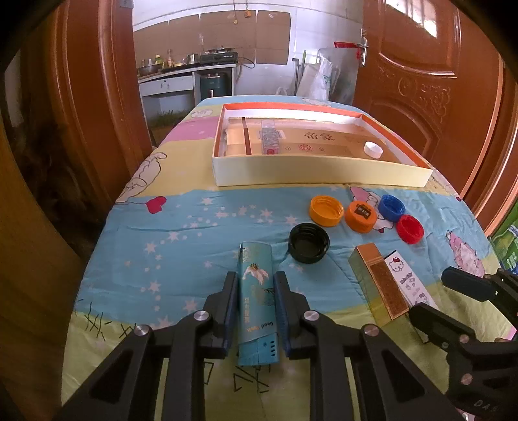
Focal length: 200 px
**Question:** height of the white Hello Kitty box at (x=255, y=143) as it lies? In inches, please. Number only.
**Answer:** 1.3

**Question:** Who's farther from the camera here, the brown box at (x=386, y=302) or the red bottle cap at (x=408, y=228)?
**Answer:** red bottle cap

